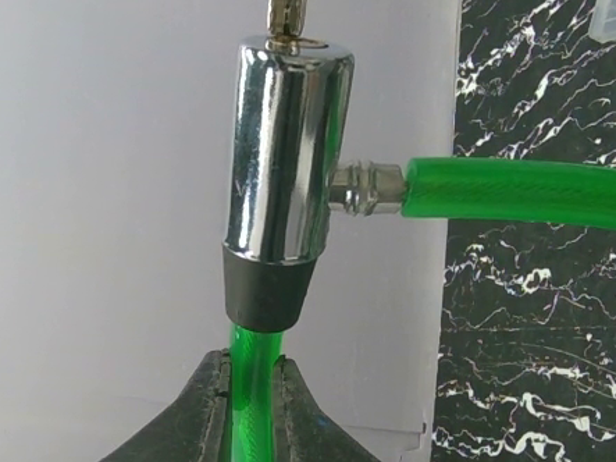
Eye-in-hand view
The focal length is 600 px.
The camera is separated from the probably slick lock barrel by 4 inches.
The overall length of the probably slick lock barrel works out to 2 inches.
